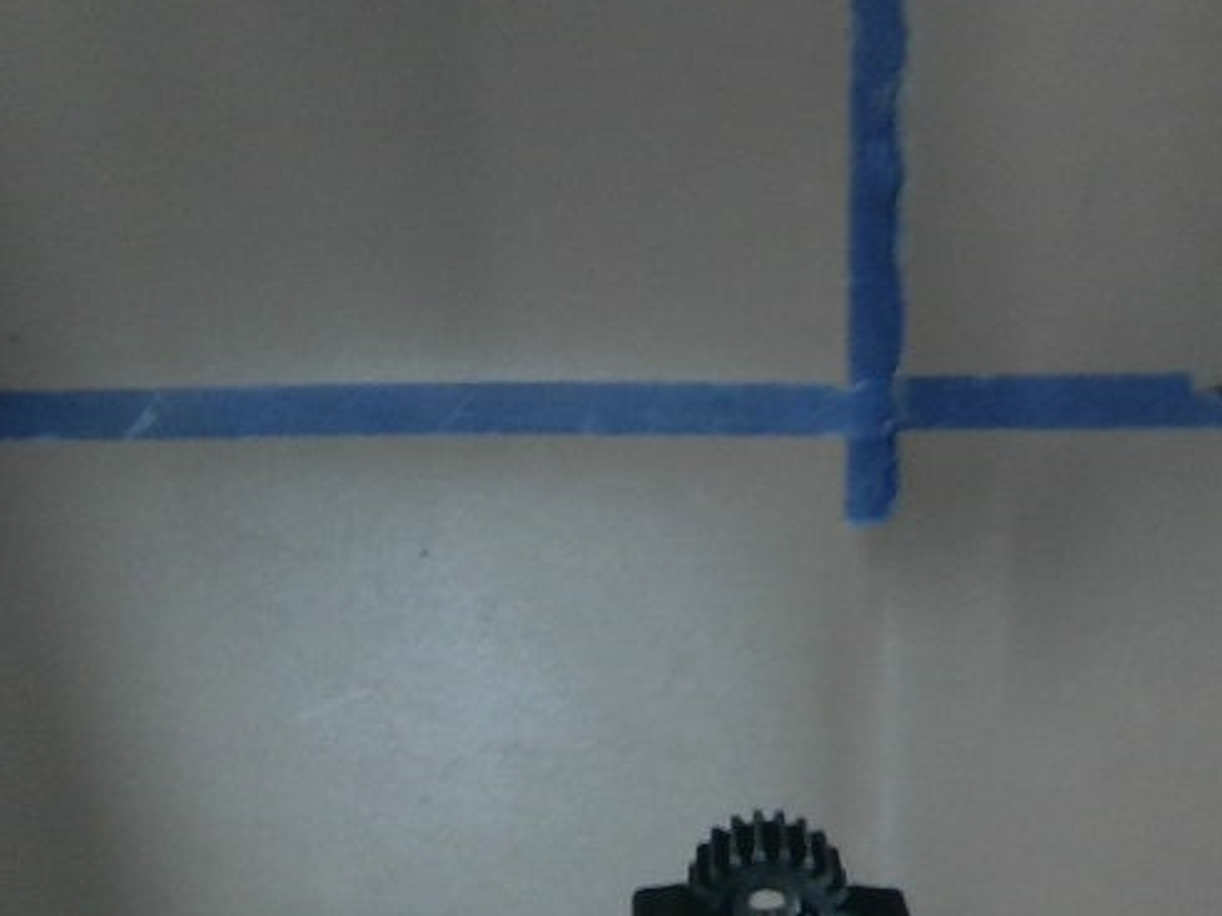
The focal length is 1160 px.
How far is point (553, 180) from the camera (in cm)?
20.4
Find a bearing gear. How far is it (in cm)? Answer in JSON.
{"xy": [767, 882], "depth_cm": 14.9}
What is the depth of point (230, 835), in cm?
25.3
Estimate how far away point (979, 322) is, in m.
0.203
